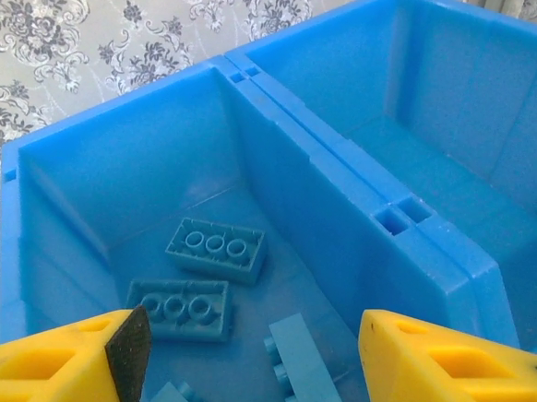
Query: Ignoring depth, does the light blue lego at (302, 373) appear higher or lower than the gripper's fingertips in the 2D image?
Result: lower
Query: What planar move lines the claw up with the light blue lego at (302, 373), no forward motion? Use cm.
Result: 2.5cm right, 8.3cm down
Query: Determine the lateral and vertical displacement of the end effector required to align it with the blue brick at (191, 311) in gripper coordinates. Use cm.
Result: 3.5cm left, 8.5cm down
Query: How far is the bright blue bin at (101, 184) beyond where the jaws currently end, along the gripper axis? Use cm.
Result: 16.3cm
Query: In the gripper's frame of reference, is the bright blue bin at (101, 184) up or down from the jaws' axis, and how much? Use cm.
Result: 3.2cm down
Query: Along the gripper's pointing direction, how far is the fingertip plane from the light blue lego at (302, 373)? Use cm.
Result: 5.2cm
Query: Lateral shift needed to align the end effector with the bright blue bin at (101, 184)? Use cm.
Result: 10.6cm left
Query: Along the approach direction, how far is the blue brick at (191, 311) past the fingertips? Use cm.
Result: 9.6cm
